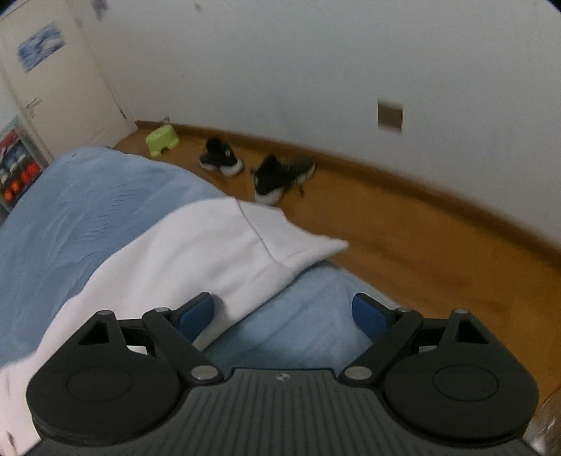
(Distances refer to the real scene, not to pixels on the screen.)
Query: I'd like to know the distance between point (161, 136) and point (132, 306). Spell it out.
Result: one hundred eighty-three centimetres
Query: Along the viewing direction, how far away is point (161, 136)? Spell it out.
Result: one hundred sixty-four centimetres
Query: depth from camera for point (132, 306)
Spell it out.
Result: sixteen centimetres
